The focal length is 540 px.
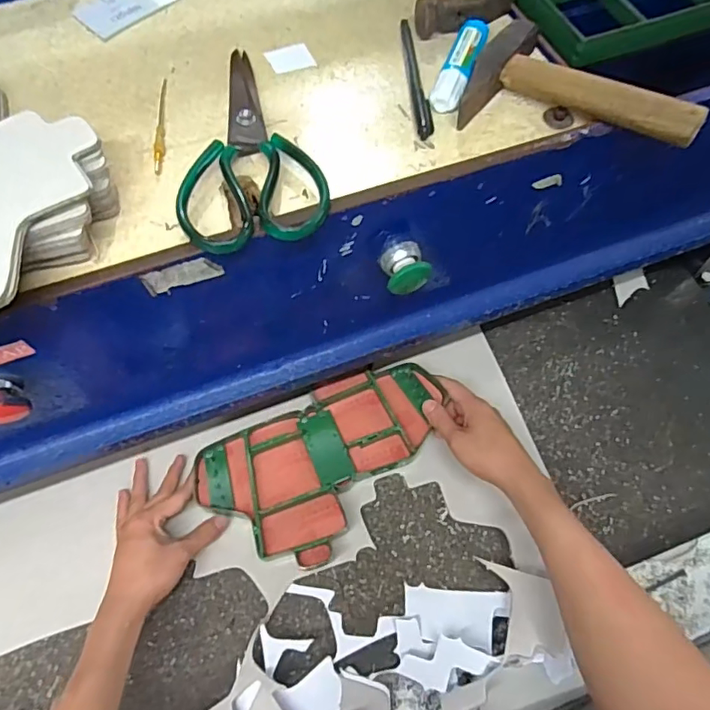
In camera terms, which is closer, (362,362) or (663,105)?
(663,105)

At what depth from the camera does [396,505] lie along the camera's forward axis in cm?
61.1

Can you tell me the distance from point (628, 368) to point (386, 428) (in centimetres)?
32.8

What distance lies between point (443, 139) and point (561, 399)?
0.38m

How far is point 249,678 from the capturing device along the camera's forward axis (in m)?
0.51

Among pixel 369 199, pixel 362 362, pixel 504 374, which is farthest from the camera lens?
pixel 504 374

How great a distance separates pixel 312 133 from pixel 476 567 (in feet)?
1.52

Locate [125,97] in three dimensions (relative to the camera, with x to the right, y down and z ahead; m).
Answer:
(-0.187, -0.210, 0.443)

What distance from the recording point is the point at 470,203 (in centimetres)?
43.3

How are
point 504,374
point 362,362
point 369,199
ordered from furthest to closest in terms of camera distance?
point 504,374, point 362,362, point 369,199

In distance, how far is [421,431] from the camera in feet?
2.00

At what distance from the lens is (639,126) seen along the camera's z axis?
15.63 inches

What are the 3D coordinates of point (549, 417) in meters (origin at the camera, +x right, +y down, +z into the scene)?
(0.235, 0.076, 0.662)

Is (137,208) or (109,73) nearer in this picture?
(137,208)

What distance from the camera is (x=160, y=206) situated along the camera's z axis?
1.287 feet

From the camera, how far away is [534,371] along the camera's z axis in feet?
2.25

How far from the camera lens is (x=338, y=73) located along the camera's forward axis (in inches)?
18.04

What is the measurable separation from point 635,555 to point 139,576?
517mm

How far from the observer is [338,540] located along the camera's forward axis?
1.901 ft

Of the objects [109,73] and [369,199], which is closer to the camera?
[369,199]

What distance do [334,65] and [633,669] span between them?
1.693ft

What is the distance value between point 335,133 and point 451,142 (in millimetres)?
90

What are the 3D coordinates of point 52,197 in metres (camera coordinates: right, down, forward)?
(-0.184, -0.096, 0.328)
